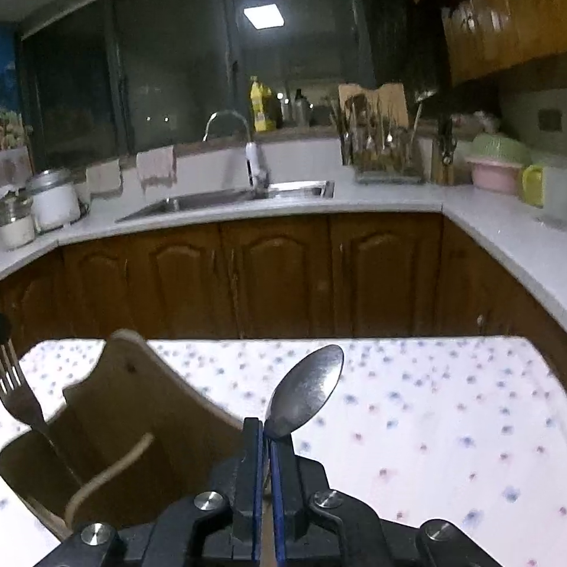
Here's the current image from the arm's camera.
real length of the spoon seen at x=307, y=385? 0.038 m
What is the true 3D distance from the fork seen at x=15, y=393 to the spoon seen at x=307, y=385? 0.156 m
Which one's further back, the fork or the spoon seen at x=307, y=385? The fork
